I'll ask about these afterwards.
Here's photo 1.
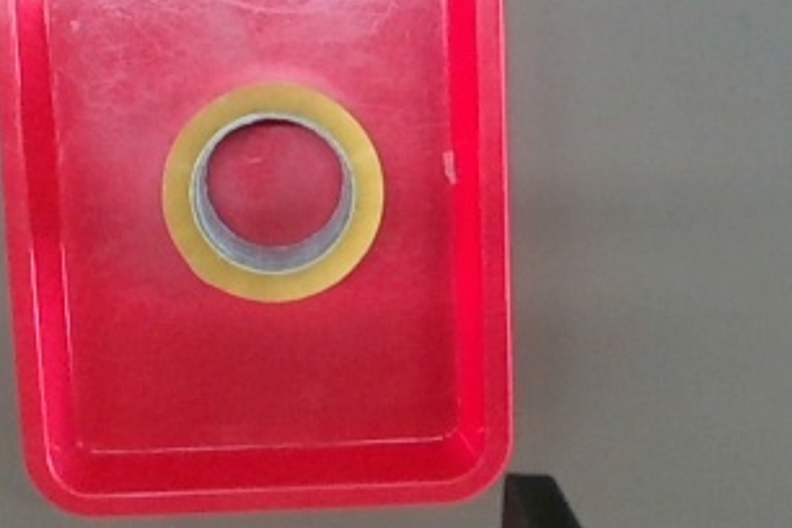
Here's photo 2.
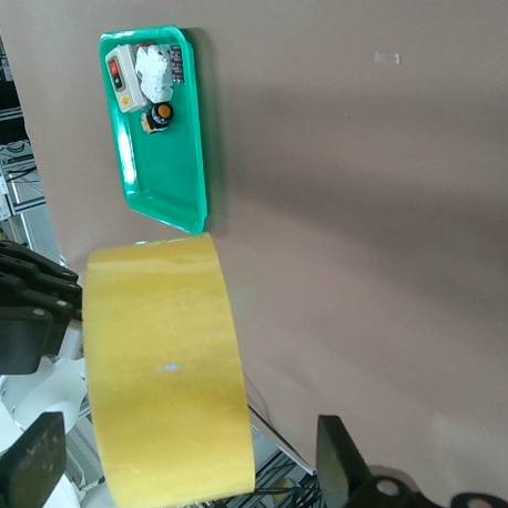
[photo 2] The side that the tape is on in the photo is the left.
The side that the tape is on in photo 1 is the left.
